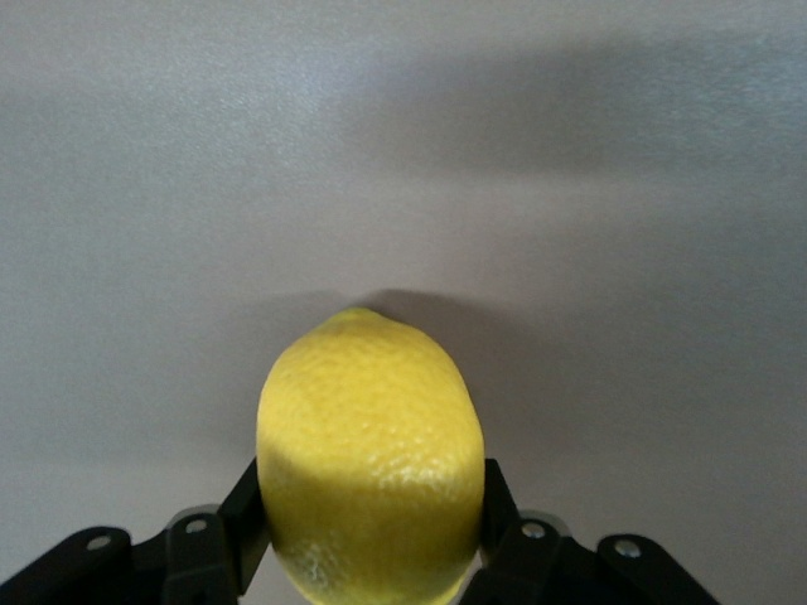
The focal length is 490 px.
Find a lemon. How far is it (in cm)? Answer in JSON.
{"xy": [371, 450], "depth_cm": 11.7}
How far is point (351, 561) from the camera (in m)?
0.117
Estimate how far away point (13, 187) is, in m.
0.168
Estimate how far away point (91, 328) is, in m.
0.186
